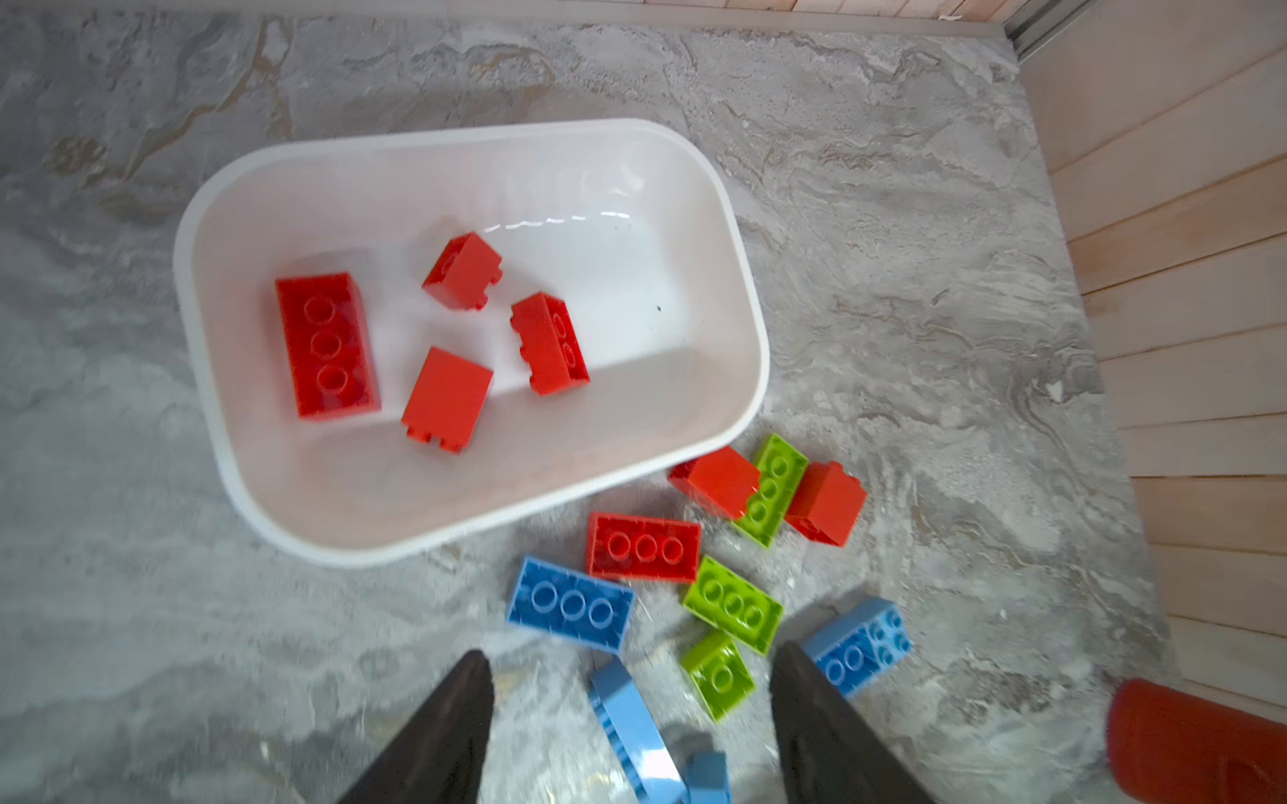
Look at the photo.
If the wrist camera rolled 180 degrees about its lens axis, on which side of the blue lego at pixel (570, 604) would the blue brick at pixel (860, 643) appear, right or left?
left
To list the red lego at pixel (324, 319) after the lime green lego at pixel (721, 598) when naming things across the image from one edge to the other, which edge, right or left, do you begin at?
right
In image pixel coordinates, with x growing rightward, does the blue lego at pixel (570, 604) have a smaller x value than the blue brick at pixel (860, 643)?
yes
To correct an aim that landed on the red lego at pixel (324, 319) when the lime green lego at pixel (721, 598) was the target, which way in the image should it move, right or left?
right
